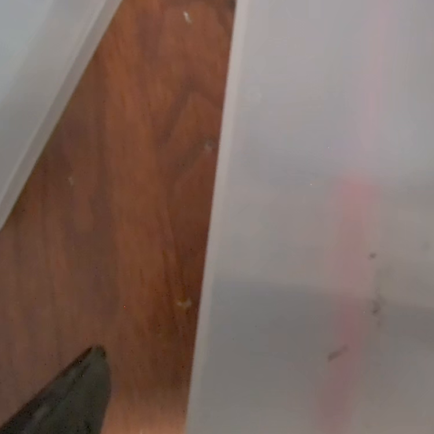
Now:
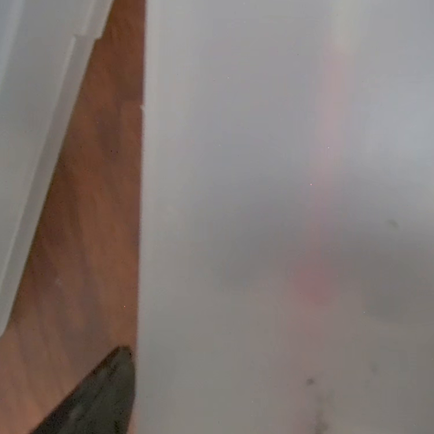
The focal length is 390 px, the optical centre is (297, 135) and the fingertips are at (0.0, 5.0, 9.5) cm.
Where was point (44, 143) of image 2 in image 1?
[91, 28]
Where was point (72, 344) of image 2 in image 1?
[75, 247]
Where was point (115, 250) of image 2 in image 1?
[137, 151]
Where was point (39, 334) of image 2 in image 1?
[39, 234]
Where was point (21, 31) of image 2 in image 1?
out of view
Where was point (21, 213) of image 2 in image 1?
[56, 92]
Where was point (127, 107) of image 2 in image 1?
[171, 12]
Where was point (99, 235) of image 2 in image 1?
[124, 134]
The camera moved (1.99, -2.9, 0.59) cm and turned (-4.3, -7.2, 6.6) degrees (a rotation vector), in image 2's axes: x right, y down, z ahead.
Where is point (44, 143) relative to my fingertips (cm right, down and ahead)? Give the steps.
In image 1: (91, 28)
Lens distortion: small
With the camera's turn undone = (91, 28) rotated by (4.3, 7.2, -6.6) degrees = (135, 24)
Parallax in y = 24 - 143 = -119 px
Pixels from centre = 24 - 135 = -111 px
Depth = (focal length · move down - pixels from centre · move ahead) / parallax = (390 · (-2.9) - (-111) · 0.59) / (-119) = (-1131 - (-65.49)) / (-119) = -1065.51 / (-119) = 9.0 cm
Right of the camera = (x - centre x) · depth / focal length = (44 - 297) · 9.0 / 390 = -5.8 cm
Down from the camera = (y - centre y) · depth / focal length = (143 - 135) · 9.0 / 390 = 0.2 cm
Offset = (right, down, depth) - fingertips = (-5.8, 0.2, 9.0) - (0.0, 5.0, 9.5) = (-5.8, -4.8, -0.5) cm
If I closed now, would that point be between the fingertips? no
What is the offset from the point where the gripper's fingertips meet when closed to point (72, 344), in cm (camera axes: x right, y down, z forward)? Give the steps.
In image 1: (75, 247)
Lens distortion: small
With the camera's turn undone = (75, 247) rotated by (4.3, 7.2, -6.6) degrees = (151, 231)
Parallax in y = 231 - 344 = -113 px
Pixels from centre = 231 - 135 = 96 px
Depth = (focal length · move down - pixels from centre · move ahead) / parallax = (390 · (-2.9) - 96 · 0.59) / (-113) = (-1131 - 56.64) / (-113) = -1187.64 / (-113) = 10.5 cm
Right of the camera ≈ -6.1 cm
Down from the camera ≈ 5.2 cm
Offset = (right, down, depth) - fingertips = (-6.1, 5.2, 10.5) - (0.0, 5.0, 9.5) = (-6.1, 0.2, 1.0) cm
If I closed now, would that point be between the fingertips? no
